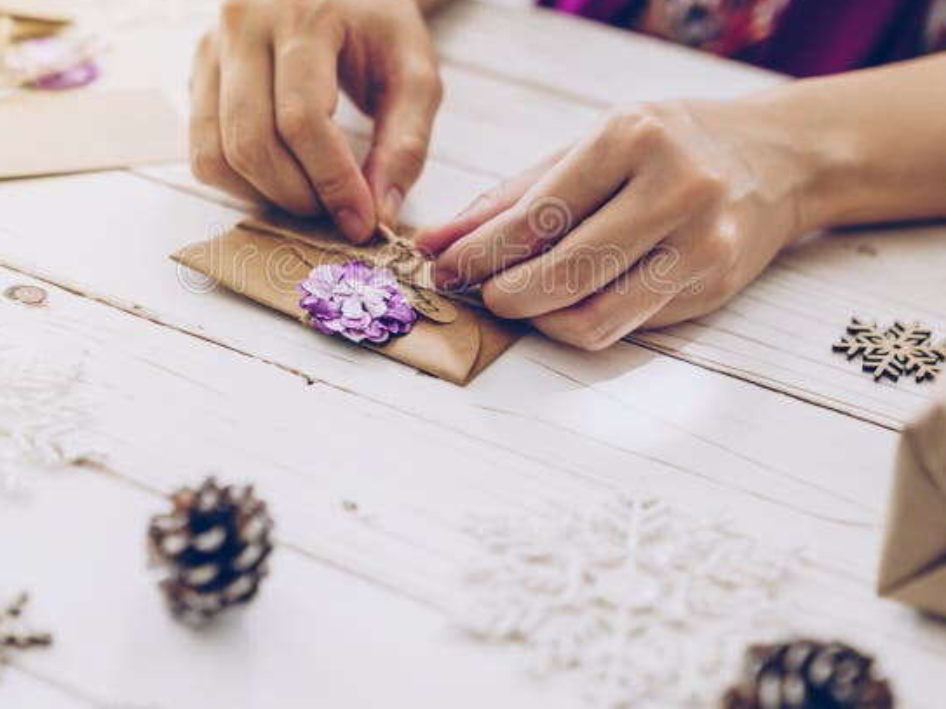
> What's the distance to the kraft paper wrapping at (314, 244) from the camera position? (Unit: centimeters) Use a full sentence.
The range from the camera to the kraft paper wrapping at (314, 244) is 69 cm.
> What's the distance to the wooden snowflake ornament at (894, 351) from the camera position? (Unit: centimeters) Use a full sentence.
The range from the camera to the wooden snowflake ornament at (894, 351) is 67 cm.
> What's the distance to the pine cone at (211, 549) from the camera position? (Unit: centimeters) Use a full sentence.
The range from the camera to the pine cone at (211, 549) is 54 cm.
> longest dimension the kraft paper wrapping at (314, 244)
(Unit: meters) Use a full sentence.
The physical length of the kraft paper wrapping at (314, 244) comes to roughly 0.11 m.
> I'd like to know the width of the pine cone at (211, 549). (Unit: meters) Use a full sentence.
The breadth of the pine cone at (211, 549) is about 0.03 m.
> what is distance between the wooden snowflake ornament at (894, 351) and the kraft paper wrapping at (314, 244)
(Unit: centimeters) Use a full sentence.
The vector from the wooden snowflake ornament at (894, 351) to the kraft paper wrapping at (314, 244) has a length of 20 cm.
